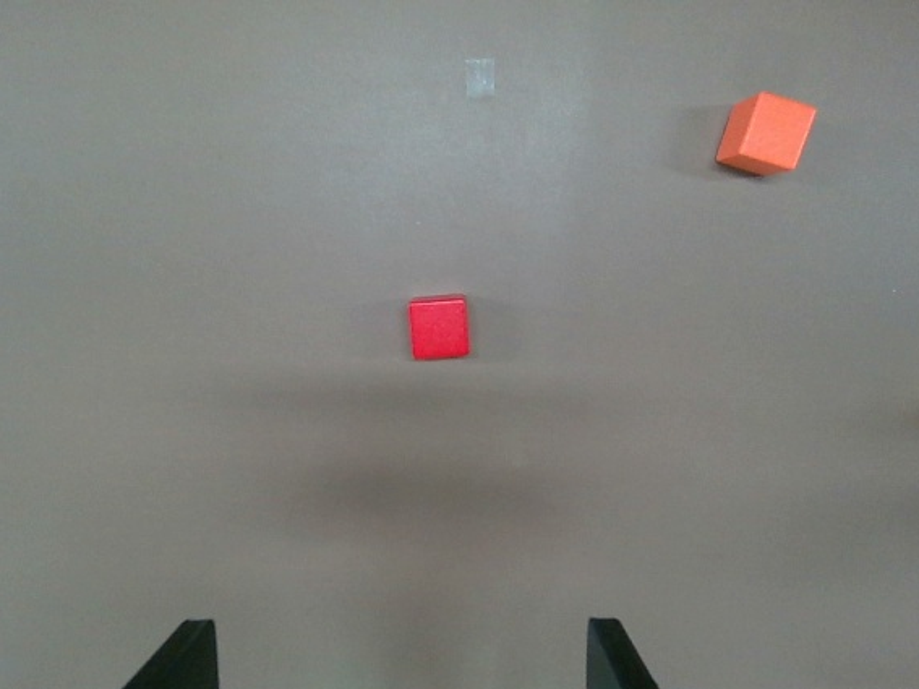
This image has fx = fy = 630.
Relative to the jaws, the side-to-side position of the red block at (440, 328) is 0.7 cm to the right.
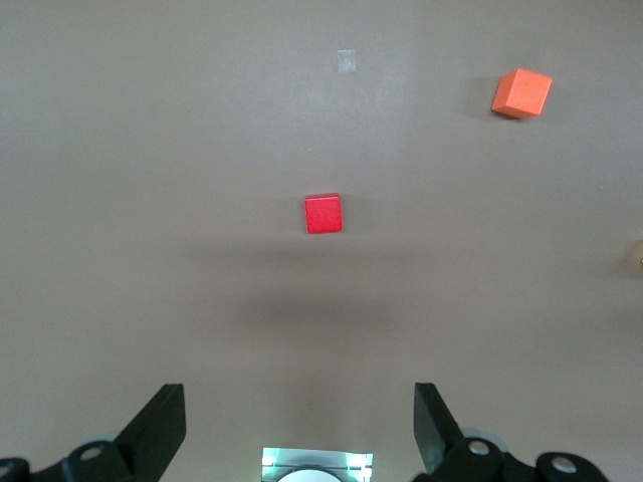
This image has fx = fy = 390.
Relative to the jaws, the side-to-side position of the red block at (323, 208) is 0.7 cm to the right.
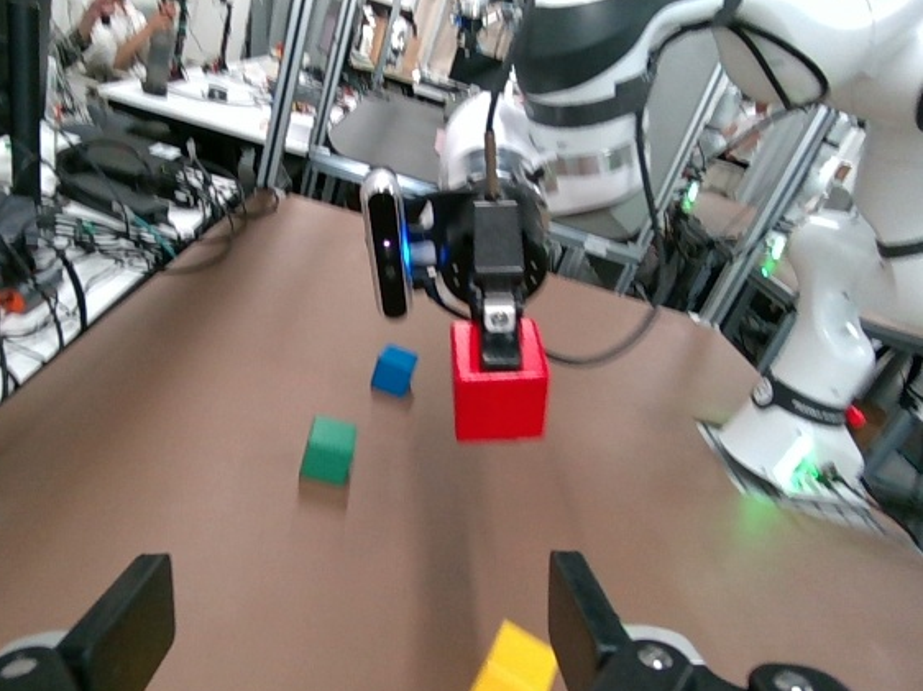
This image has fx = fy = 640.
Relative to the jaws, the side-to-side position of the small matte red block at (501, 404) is 7.8 cm to the right.
